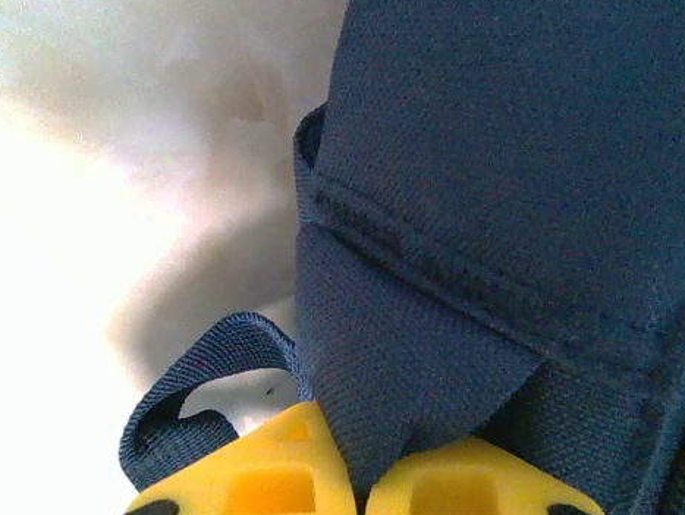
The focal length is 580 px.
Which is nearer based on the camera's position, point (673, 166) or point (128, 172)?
point (673, 166)

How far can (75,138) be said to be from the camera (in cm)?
11.2

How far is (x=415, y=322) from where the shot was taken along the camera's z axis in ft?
0.26

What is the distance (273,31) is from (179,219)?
47 mm

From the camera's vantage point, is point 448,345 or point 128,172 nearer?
point 448,345

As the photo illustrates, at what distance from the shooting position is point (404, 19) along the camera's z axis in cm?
8.8

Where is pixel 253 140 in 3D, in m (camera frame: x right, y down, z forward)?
(-0.021, -0.027, 0.133)

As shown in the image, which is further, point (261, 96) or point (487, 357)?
point (261, 96)

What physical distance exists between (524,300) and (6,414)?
11.8 centimetres

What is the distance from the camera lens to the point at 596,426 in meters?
0.08

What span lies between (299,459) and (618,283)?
0.05m

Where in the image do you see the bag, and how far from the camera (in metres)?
[558, 93], 0.079 metres

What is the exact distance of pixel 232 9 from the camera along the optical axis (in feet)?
0.38

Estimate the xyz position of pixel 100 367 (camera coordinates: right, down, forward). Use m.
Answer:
(-0.058, 0.026, 0.140)

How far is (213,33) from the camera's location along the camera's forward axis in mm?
116

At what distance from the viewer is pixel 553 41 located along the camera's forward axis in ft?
0.26

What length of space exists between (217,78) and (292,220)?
0.141 ft

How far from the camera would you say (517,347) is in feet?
0.25
